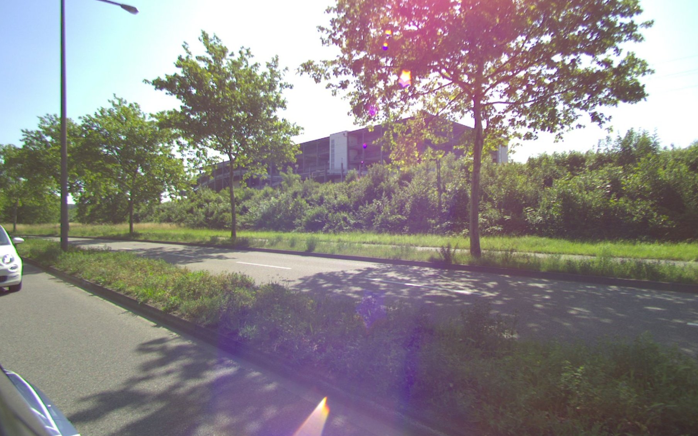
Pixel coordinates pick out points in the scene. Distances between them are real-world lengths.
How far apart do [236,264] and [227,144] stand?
10.8m

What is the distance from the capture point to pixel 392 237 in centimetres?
2412

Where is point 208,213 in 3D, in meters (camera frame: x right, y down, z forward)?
(-19.95, -0.69, 54.52)

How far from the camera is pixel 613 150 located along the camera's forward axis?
2413 centimetres

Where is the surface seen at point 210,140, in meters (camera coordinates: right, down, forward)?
(-8.63, -4.68, 23.84)

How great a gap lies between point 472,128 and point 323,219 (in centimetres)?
2143

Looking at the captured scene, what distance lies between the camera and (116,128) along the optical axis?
1218 inches

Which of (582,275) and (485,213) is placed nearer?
(582,275)

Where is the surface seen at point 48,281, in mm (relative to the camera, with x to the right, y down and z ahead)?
(-7436, 1536, 9539)

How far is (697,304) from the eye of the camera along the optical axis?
6.51 meters

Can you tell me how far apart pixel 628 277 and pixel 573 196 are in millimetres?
13525

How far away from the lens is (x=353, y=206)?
116 ft

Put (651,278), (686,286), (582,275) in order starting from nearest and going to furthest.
(686,286) < (651,278) < (582,275)

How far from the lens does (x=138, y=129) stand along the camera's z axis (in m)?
34.8

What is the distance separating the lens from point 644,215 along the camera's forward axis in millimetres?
18056

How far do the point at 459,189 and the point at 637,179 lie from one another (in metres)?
10.1

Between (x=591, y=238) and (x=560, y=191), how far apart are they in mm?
3055

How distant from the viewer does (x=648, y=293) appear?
7.44 m

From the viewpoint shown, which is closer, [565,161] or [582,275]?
[582,275]

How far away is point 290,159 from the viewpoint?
79.6 feet

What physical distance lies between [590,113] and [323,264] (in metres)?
9.72

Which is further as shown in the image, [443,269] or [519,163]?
[519,163]

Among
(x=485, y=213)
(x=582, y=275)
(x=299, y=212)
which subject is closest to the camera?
(x=582, y=275)
